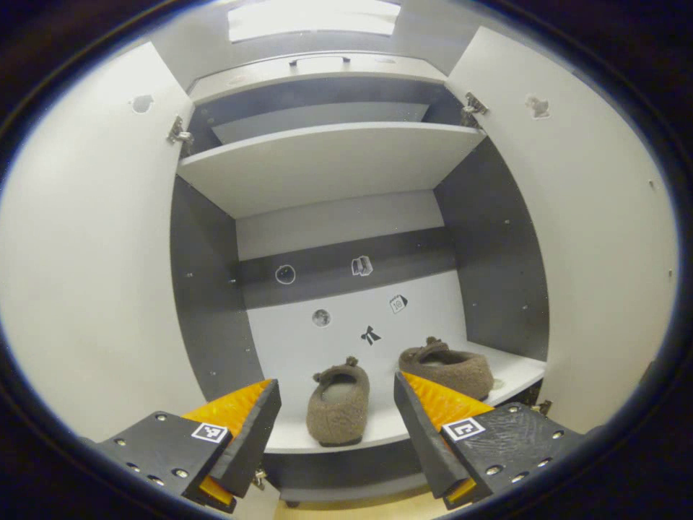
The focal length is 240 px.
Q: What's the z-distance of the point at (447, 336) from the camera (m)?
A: 0.526m
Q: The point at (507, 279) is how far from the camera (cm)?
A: 36.2cm
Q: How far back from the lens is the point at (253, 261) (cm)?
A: 50.5cm
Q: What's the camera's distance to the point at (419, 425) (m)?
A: 0.081m
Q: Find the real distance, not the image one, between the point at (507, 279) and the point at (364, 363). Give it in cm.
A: 38.1cm
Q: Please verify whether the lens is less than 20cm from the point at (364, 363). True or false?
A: false
